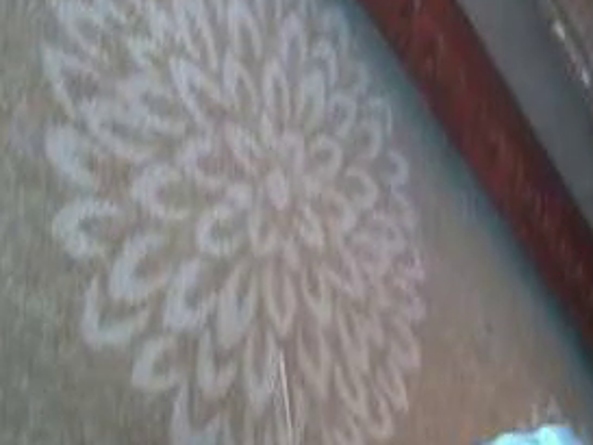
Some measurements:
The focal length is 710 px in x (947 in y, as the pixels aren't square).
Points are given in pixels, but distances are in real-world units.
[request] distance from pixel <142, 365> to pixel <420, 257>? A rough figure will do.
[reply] approximately 38 cm
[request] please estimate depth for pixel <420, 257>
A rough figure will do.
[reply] approximately 84 cm
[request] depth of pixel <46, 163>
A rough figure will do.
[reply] approximately 56 cm
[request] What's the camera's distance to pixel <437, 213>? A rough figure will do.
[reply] approximately 89 cm
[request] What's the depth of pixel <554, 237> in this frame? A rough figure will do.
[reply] approximately 83 cm
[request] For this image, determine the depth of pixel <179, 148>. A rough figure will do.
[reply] approximately 65 cm
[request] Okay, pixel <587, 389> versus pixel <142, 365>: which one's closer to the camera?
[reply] pixel <142, 365>
